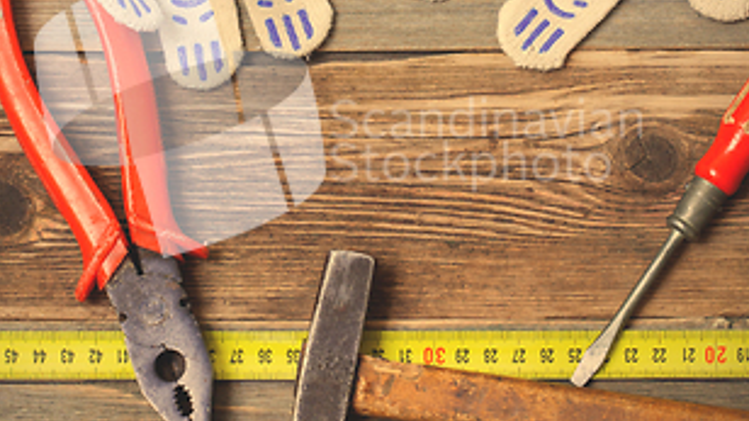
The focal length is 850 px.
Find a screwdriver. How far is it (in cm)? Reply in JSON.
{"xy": [725, 164], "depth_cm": 30.4}
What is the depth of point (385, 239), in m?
0.32
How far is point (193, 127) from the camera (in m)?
0.33
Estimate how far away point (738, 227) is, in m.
0.32
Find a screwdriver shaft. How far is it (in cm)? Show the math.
Position in the image: (626, 312)
Opposite edges: (575, 383), (679, 232)
Size in pixels = √((679 - 575)² + (383 - 232)²) = 183 px
Real size ≈ 6.6 cm
Depth = focal length · real size / size in pixels = 850 · 6.6 / 183 = 30.7 cm
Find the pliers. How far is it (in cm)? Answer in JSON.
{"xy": [79, 195], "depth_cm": 30.1}
